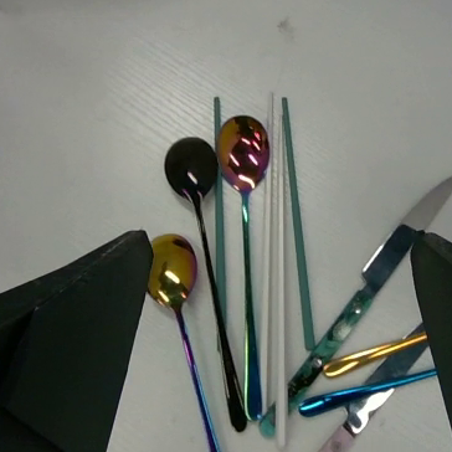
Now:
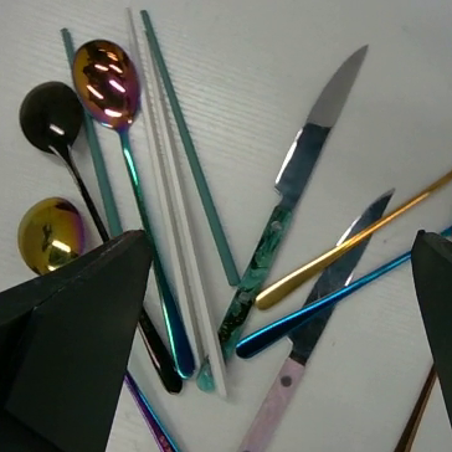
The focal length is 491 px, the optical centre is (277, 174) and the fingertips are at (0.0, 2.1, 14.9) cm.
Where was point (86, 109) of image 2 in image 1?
[220, 168]
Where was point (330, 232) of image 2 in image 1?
[402, 326]
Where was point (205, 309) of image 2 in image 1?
[282, 363]
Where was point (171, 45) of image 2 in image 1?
[301, 132]
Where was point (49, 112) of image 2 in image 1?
[190, 162]
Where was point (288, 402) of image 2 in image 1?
out of view
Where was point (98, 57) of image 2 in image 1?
[246, 133]
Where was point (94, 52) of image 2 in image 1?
[244, 128]
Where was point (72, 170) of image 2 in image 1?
[198, 216]
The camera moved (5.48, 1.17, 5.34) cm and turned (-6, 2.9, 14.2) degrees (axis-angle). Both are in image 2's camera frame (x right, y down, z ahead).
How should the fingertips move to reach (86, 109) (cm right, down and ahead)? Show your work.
Same point in image 1: (220, 168)
Lens distortion: small
With the camera's turn undone = (220, 168) rotated by (6, -2.9, -14.2) degrees = (188, 134)
Shift in x = 188 - 86 = 102 px
Pixels from centre = 188 - 277 = -89 px
Depth = (focal length · move right - pixels from centre · move ahead) / shift = (491 · 5.48 - (-89) · 5.34) / 102 = (2690.68 - (-475.26)) / 102 = 3165.94 / 102 = 31.0 cm
Right of the camera = (x - centre x) · depth / focal length = (86 - 277) · 31.0 / 491 = -12.1 cm
Down from the camera = (y - centre y) · depth / focal length = (109 - 174) · 31.0 / 491 = -4.1 cm
From the fingertips = (right, down, depth) - fingertips = (-12.1, -4.1, 31.0) - (0.0, 2.1, 14.9) = (-12.1, -6.2, 16.1) cm
Would closing now pinch that exact spot? no
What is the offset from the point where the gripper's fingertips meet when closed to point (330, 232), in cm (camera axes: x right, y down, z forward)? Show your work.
Same point in image 1: (402, 326)
Lens distortion: small
With the camera's turn undone = (402, 326) rotated by (6, -2.9, -14.2) degrees = (399, 239)
Shift in x = 399 - 330 = 69 px
Pixels from centre = 399 - 277 = 122 px
Depth = (focal length · move right - pixels from centre · move ahead) / shift = (491 · 5.48 - 122 · 5.34) / 69 = (2690.68 - 651.48) / 69 = 2039.2 / 69 = 29.6 cm
Right of the camera = (x - centre x) · depth / focal length = (330 - 277) · 29.6 / 491 = 3.2 cm
Down from the camera = (y - centre y) · depth / focal length = (232 - 174) · 29.6 / 491 = 3.5 cm
From the fingertips = (right, down, depth) - fingertips = (3.2, 3.5, 29.6) - (0.0, 2.1, 14.9) = (3.2, 1.4, 14.7) cm
Would closing now pinch that exact spot? no
